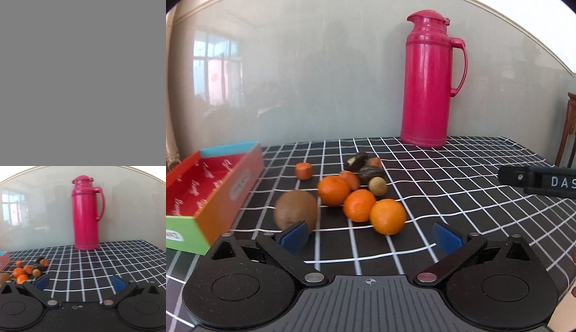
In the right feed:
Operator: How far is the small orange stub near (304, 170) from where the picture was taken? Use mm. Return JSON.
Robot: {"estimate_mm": 307}
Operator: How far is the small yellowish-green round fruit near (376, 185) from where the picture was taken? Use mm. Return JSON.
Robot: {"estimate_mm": 270}
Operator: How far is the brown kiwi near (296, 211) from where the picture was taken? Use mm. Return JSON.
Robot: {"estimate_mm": 178}
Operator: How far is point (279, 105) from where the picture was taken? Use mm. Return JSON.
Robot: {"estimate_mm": 475}
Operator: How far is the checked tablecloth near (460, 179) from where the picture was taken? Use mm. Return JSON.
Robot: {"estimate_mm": 333}
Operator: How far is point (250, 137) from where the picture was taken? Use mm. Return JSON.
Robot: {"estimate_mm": 493}
